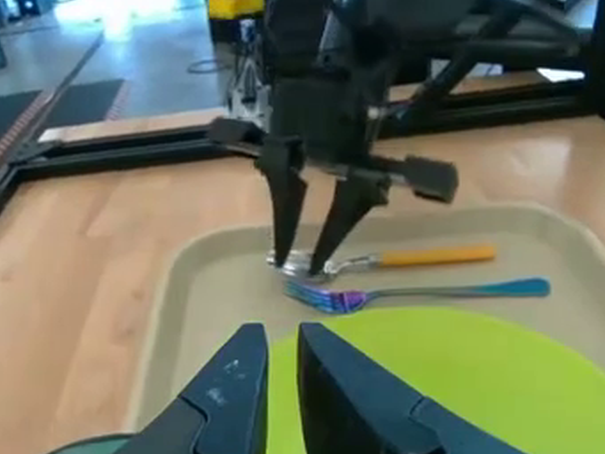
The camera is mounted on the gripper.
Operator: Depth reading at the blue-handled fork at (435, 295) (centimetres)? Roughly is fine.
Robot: 48
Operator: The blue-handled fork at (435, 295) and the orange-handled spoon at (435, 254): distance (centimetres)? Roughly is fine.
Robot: 5
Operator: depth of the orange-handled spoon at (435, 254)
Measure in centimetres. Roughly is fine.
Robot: 52
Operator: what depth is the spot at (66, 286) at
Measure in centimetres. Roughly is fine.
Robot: 52
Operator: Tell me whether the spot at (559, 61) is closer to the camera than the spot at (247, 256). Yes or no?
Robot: no
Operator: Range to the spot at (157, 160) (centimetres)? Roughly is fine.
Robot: 73
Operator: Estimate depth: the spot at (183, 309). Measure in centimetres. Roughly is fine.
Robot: 48
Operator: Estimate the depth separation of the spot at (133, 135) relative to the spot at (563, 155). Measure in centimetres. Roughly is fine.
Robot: 12
